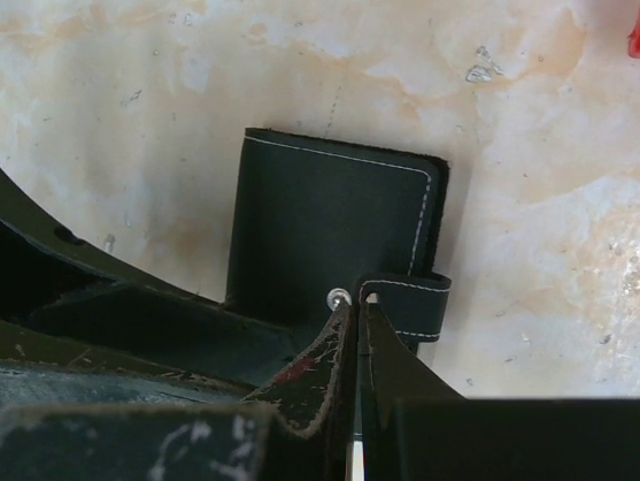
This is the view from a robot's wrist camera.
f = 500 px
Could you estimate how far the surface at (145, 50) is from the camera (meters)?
~0.208 meters
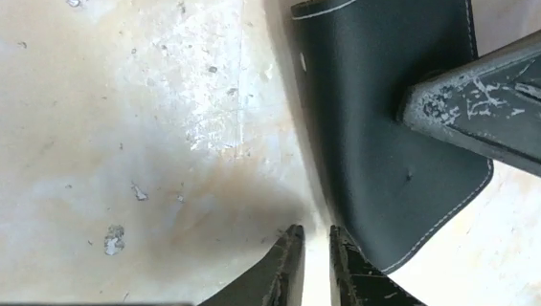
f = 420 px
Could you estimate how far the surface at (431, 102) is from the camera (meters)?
~0.130 meters
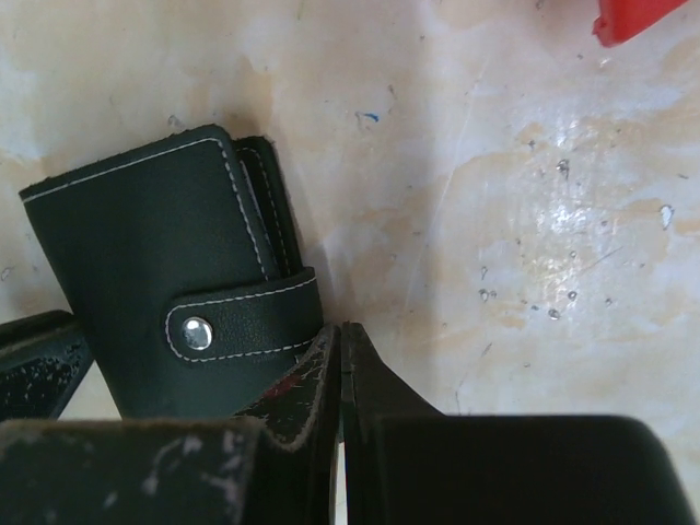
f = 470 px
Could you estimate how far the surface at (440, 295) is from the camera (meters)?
~0.143 meters
